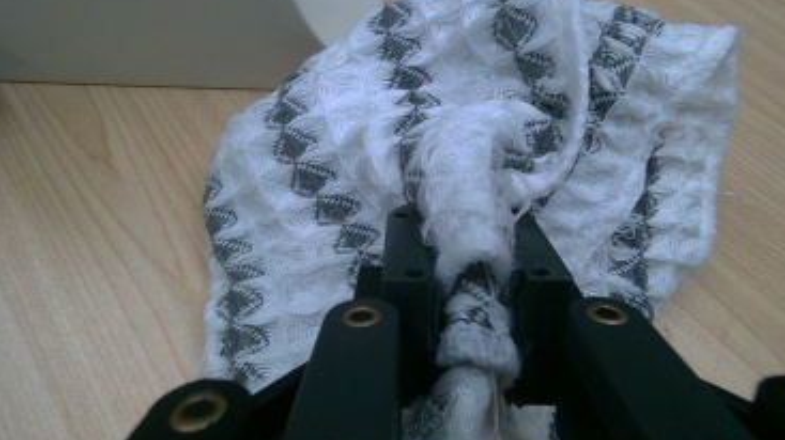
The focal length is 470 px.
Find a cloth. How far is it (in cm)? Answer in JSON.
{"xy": [392, 112], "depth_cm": 11.5}
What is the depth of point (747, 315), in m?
0.144
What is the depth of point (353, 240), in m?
0.108
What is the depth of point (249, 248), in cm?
11.6
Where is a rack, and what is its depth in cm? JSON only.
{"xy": [125, 16], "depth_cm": 14.9}
